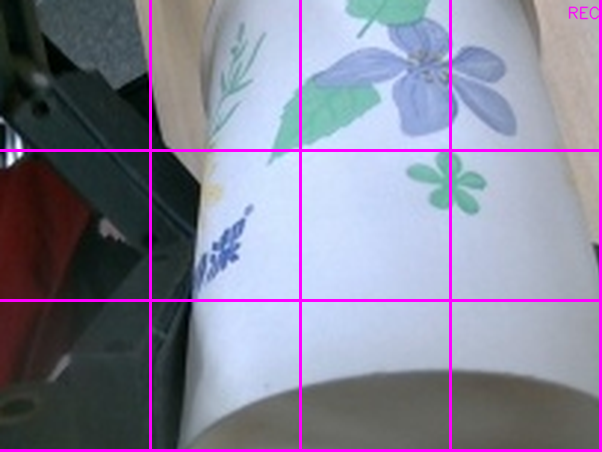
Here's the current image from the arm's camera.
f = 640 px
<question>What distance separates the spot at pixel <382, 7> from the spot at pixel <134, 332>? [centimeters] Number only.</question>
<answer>4.8</answer>
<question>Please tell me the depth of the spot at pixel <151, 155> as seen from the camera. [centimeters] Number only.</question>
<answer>11.8</answer>
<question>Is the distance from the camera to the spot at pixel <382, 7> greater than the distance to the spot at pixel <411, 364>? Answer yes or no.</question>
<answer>yes</answer>
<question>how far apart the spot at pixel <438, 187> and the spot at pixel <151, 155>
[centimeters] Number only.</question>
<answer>7.0</answer>
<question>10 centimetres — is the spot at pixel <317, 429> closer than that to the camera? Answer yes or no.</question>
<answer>yes</answer>
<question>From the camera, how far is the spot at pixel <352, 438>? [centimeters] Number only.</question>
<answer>6.0</answer>
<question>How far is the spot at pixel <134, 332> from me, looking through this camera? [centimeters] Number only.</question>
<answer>6.4</answer>
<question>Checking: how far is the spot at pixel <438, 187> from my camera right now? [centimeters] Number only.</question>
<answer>6.1</answer>
